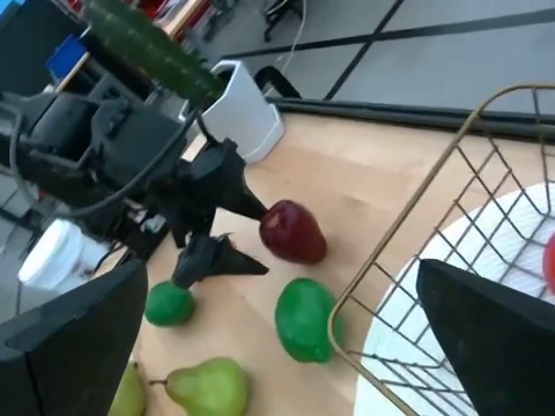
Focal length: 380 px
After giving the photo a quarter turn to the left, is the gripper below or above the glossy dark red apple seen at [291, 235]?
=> below
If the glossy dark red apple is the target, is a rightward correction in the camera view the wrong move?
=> no
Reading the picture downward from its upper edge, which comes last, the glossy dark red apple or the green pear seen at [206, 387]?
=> the green pear
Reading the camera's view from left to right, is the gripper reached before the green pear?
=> no
